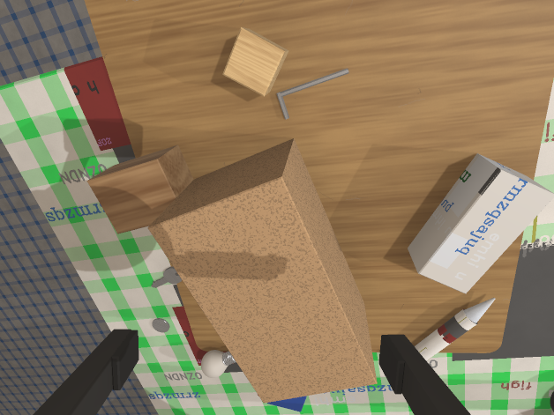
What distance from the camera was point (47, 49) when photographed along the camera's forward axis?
3.019 ft

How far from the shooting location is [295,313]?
23.5 centimetres

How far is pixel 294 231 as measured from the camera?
0.21 meters

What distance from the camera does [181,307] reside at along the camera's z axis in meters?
0.37

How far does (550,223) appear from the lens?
279 mm

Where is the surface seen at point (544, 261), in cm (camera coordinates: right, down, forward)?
(23.5, 4.7, 29.4)

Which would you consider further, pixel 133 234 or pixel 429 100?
pixel 133 234

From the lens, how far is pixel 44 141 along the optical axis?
304mm

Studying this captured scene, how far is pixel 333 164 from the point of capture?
278mm

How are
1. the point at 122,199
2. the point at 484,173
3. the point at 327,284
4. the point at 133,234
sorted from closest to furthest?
the point at 327,284
the point at 484,173
the point at 122,199
the point at 133,234

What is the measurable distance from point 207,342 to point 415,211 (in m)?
0.27

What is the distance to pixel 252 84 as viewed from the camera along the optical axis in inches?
8.97

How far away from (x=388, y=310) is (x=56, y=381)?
73.31 inches

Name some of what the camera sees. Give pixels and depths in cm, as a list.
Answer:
- box (271, 275): 22.3 cm
- hex key (305, 86): 25.1 cm
- marker (452, 329): 32.0 cm
- bulb (216, 363): 37.0 cm
- cube (255, 62): 22.2 cm
- block (141, 188): 26.3 cm

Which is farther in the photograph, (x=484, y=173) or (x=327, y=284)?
(x=484, y=173)

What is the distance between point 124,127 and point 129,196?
2.59 inches

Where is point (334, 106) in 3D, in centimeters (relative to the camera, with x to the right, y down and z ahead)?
(4.5, -7.8, 25.8)

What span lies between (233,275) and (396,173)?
0.511ft
